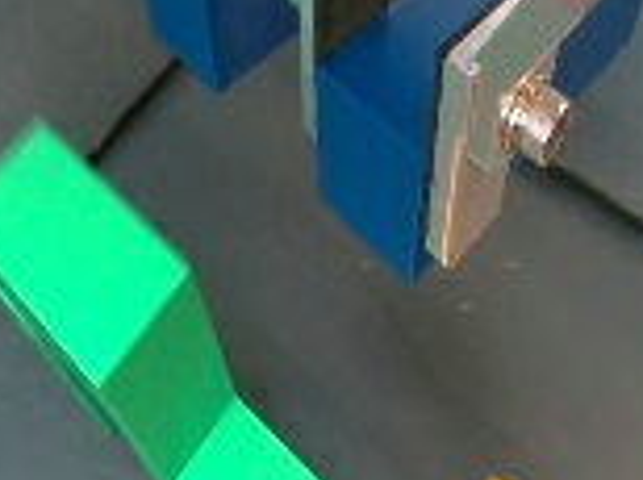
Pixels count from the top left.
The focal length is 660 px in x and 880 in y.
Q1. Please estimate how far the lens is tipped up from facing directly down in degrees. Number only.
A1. 36

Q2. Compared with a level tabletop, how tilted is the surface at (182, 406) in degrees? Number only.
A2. 89

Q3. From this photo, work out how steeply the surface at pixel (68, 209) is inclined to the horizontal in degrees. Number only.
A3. 1

